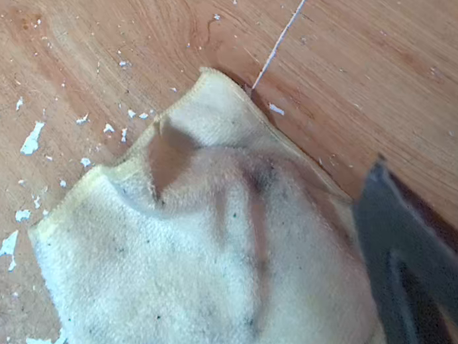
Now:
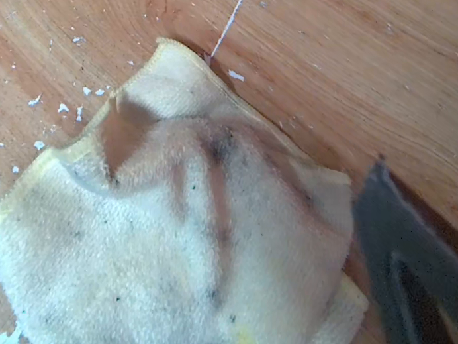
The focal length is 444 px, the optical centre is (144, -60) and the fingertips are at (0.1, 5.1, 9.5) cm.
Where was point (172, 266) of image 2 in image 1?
[211, 290]
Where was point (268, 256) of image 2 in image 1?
[306, 291]
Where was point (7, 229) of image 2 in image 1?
[58, 239]
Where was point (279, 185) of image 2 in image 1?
[319, 221]
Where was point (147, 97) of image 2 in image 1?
[189, 124]
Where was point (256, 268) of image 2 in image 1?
[294, 301]
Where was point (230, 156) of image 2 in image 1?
[271, 188]
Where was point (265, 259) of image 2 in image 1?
[303, 293]
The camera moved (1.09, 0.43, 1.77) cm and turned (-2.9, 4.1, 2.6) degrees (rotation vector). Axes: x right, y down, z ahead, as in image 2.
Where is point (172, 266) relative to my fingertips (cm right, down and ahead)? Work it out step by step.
In image 1: (211, 290)
Lens distortion: small
Without the rotation = (211, 290) rotated by (2.9, -4.1, -2.6) degrees = (191, 249)
Shift in x = 191 - 172 = 19 px
Pixels from centre = 191 - 144 = 47 px
Depth = (focal length * move right - pixels from centre * move ahead) / shift = (444 * 1.09 - 47 * 1.77) / 19 = (483.96 - 83.19) / 19 = 400.77 / 19 = 21.1 cm
Right of the camera ≈ 1.3 cm
Down from the camera ≈ 14.4 cm
From the fingertips = (right, down, depth) - fingertips = (1.3, 14.4, 21.1) - (0.1, 5.1, 9.5) = (1.2, 9.3, 11.6) cm
Would closing now pinch that exact spot? no
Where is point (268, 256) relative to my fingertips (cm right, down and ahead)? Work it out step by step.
In image 1: (306, 291)
Lens distortion: small, but non-square pixels can throw off triangulation
Depth ≈ 21.5 cm
Right of the camera ≈ 6.0 cm
Down from the camera ≈ 14.3 cm
From the fingertips = (right, down, depth) - fingertips = (6.0, 14.3, 21.5) - (0.1, 5.1, 9.5) = (5.9, 9.2, 12.0) cm
Would closing now pinch that exact spot? no
